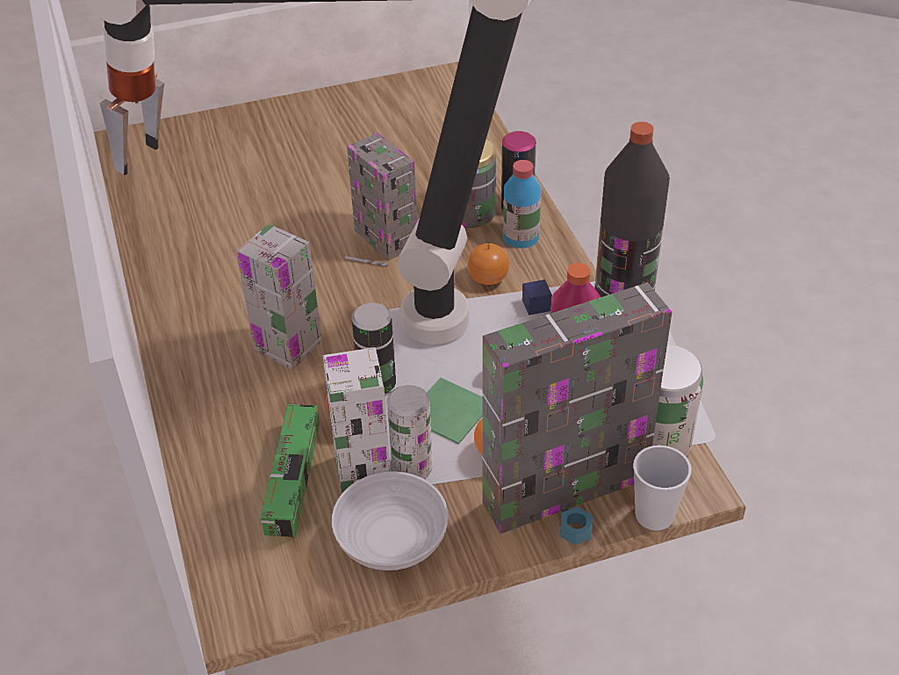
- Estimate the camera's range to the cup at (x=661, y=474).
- The camera sees the cup at (x=661, y=474) at a depth of 5.0 ft.
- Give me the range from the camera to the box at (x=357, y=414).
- The distance between the camera and the box at (x=357, y=414) comes out to 4.9 ft.
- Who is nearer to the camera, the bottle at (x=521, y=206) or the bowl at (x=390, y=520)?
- Comparing how far the bottle at (x=521, y=206) and the bowl at (x=390, y=520) are from the camera, the nearer is the bowl.
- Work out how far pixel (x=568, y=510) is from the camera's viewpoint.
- The image puts pixel (x=568, y=510) at a depth of 5.0 ft.
